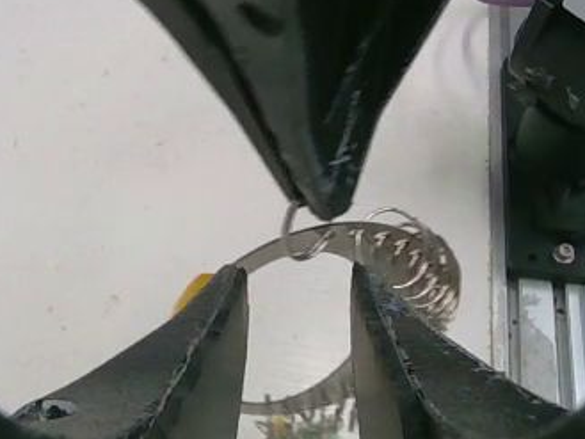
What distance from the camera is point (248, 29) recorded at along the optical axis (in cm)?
11.8

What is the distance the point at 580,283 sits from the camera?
44.9 centimetres

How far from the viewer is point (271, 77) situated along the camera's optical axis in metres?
0.130

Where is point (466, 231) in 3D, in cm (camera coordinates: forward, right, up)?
(46.9, 11.7, -0.8)

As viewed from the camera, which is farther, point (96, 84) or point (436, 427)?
point (96, 84)

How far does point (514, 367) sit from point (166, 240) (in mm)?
234

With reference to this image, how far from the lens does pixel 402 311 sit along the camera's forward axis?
0.115m

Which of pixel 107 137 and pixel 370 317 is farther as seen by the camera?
pixel 107 137

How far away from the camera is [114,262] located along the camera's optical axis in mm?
457

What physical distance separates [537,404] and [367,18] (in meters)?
0.091

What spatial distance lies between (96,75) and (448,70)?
0.279 m

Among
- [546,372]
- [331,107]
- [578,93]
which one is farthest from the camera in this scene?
[546,372]

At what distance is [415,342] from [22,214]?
16.88 inches

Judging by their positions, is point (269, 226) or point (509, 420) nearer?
point (509, 420)

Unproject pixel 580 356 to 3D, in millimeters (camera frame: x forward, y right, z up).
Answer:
(422, 175, -83)

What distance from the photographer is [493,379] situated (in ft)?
0.287

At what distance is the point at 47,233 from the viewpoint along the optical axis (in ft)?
1.540

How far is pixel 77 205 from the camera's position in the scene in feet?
1.581

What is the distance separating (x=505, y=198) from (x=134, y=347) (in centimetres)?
41.6

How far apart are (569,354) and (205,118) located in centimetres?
30.0

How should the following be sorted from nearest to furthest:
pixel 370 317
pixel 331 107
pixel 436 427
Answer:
pixel 436 427 < pixel 370 317 < pixel 331 107

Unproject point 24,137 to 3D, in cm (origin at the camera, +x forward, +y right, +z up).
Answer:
(51.5, -19.8, 6.1)

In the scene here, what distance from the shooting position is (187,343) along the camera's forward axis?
0.099 m
